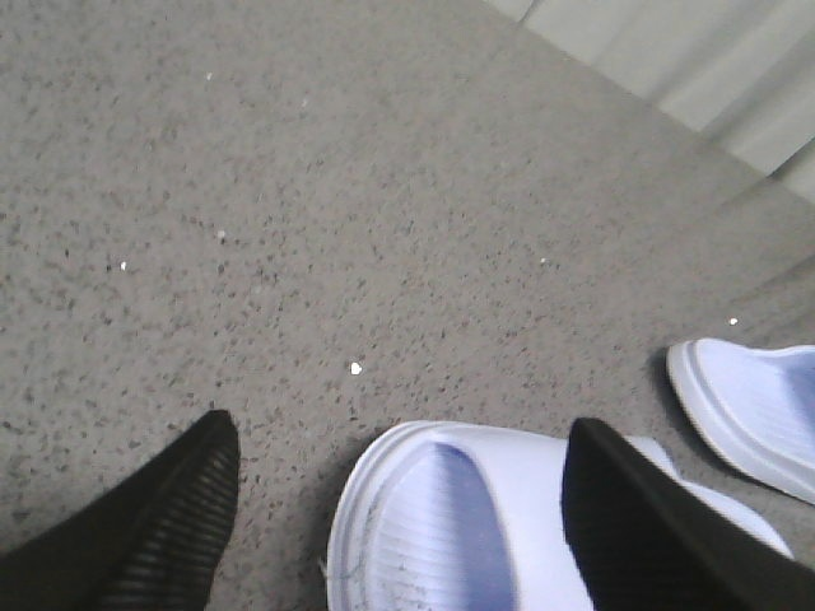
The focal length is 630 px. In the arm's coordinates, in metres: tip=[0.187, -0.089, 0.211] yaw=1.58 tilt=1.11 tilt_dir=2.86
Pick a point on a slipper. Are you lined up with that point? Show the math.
Slipper: at (748, 400)
Spot straight below the gripper: (218, 578)
Error right in the picture ~ 0.278 m
Error up in the picture ~ 0.126 m
Picture right, in the arm's axes = (cos(yaw), sin(yaw)) = (cos(1.58), sin(1.58)) = (-0.009, 1.000)
Picture up, in the arm's axes = (-sin(yaw), cos(yaw)) = (-1.000, -0.009)
Move = error right * picture right + error up * picture up = 0.278 * (-0.009, 1.000) + 0.126 * (-1.000, -0.009) = (-0.129, 0.277) m
Goal = tip + move = (0.187, -0.089) + (-0.129, 0.277) = (0.058, 0.188) m
Length of the move = sqrt((-0.129)**2 + 0.277**2) = 0.306 m
Lined up (within 0.02 m)? 0.306 >= 0.02, so no
